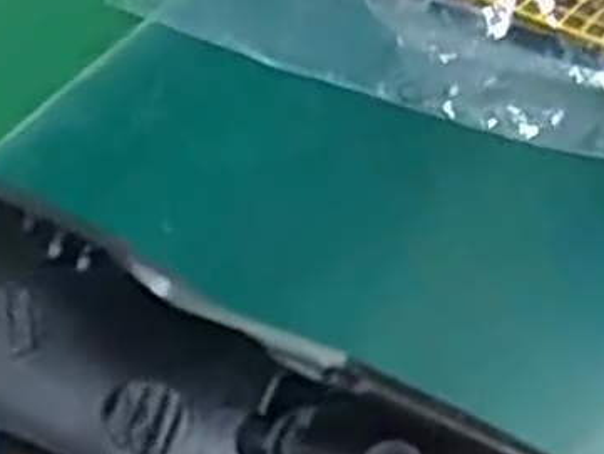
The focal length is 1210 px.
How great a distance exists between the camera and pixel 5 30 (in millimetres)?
720

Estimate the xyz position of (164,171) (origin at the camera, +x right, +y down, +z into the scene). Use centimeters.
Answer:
(-5.4, -2.2, 49.2)

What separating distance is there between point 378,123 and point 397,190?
3.7cm

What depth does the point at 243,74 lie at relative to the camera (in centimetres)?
52.9

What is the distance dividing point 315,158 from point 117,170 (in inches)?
3.08

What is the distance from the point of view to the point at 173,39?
547 mm

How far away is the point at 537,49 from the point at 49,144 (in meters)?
0.208

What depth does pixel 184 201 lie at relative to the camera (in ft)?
1.577

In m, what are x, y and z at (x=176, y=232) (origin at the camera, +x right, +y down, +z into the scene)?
(-0.047, 0.002, 0.470)

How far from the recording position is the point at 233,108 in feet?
1.696

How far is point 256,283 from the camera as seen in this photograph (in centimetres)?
45.8

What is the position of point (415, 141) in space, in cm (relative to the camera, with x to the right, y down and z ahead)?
(4.6, -3.5, 49.1)

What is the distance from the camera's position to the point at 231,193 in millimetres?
484

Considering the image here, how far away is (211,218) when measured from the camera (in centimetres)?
47.6

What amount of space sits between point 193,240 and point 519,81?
0.153 metres

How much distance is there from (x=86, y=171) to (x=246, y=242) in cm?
7.2

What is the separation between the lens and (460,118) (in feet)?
1.626

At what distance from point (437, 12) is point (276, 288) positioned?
15.9 centimetres
